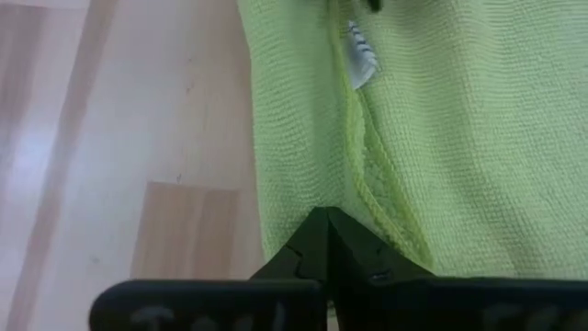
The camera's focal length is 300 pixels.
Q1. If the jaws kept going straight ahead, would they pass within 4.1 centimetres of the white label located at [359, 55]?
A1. No

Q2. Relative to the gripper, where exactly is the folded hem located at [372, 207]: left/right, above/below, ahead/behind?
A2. Right 1.6 centimetres, then up 0.7 centimetres, then back 0.4 centimetres

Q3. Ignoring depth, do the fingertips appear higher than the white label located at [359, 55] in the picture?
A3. No

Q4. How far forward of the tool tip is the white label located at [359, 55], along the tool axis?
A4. 2.5 centimetres

